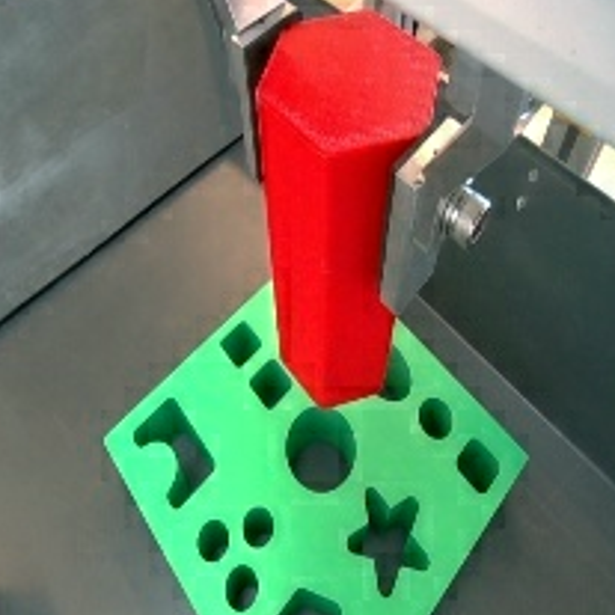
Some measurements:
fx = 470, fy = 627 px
Let me check the distance from the surface at column 574, row 539 to the surface at column 158, row 536. In centimetres, please. Tell me briefly. -> 31.8 centimetres
Camera-to-surface at column 574, row 539 range? In centimetres, please. Tell me briefly. -> 36.3 centimetres or so.
What distance is the surface at column 283, row 164 from the camera at? In centimetres, please. Tell me briefly. -> Estimated at 12.8 centimetres.
Depth reading at the surface at column 259, row 470? In centimetres, please. Tell me briefly. -> Maybe 33.8 centimetres.
Where along the depth axis is the surface at column 358, row 334, counting from the camera? In centimetres, please. Tell me briefly. -> Close to 15.5 centimetres.
